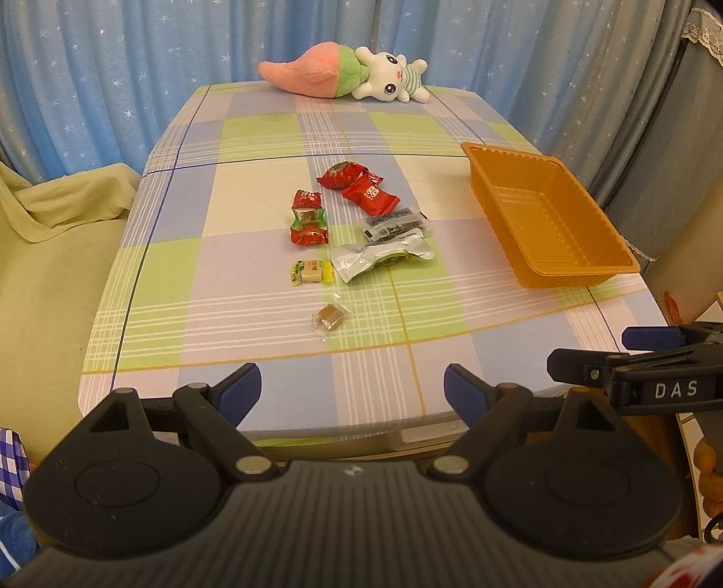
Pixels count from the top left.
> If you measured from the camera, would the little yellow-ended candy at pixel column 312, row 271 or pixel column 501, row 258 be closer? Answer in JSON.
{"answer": "little yellow-ended candy at pixel column 312, row 271"}
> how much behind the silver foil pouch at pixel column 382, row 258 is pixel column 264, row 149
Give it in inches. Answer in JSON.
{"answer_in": 6}
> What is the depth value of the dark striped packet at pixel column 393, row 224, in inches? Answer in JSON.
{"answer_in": 16}
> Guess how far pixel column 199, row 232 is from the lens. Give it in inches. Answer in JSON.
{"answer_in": 16}
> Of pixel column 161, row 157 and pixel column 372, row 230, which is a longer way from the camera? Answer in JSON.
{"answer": "pixel column 161, row 157"}
